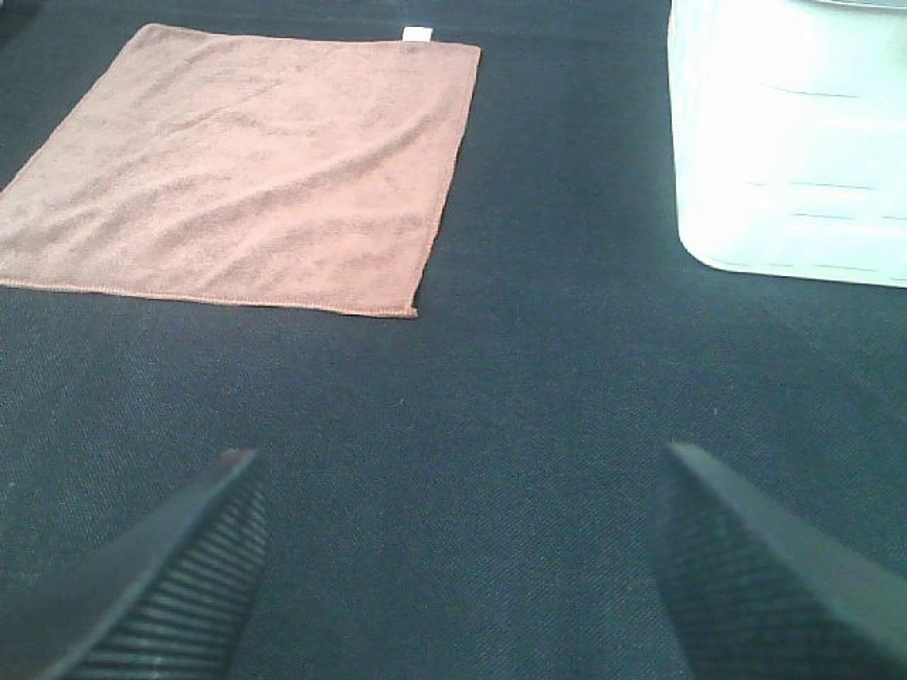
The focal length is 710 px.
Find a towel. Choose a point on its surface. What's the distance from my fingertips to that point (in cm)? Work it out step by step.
Where the fingertips would meet: pixel (455, 499), depth ≈ 12.0 cm
Towel: pixel (228, 169), depth ≈ 54.9 cm
Forward = object depth - fingertip depth = 54.9 - 12.0 = 42.9 cm
Right of the fingertips ≈ -17.4 cm
Down from the fingertips ≈ -14.4 cm
Straight-line distance = sqrt(forward^2 + right^2 + down^2) = sqrt(42.9^2 + (-17.4)^2 + (-14.4)^2) = 48.5 cm
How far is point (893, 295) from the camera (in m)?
0.457
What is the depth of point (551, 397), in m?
0.414
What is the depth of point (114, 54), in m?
0.653
